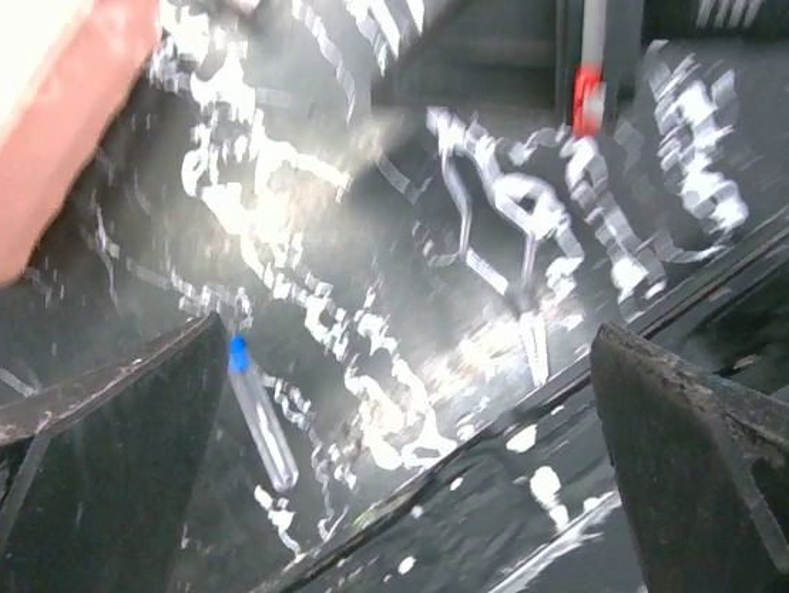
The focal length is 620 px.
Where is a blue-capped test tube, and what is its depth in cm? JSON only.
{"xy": [258, 411], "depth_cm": 32.9}
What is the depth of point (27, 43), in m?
0.189
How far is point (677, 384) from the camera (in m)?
0.101
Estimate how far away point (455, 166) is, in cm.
36.0
